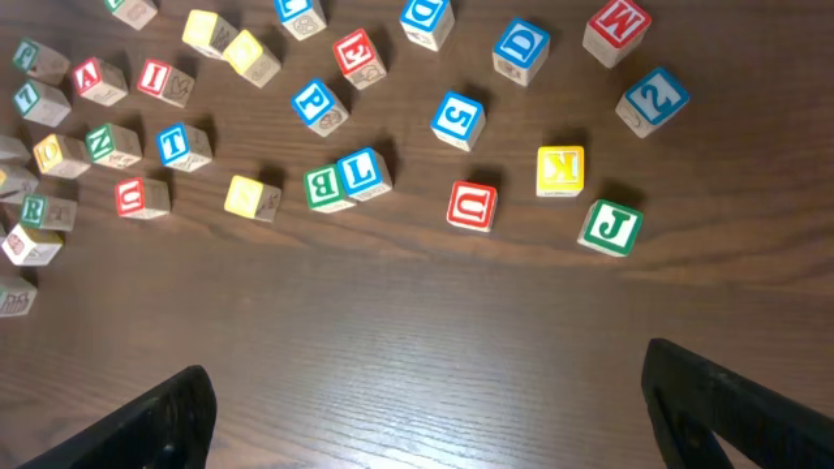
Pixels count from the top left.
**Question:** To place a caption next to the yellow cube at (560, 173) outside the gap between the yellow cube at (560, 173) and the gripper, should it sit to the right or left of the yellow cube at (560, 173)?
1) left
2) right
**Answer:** 2

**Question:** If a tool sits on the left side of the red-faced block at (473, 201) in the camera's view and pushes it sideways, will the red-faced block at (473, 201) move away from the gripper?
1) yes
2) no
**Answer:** 1

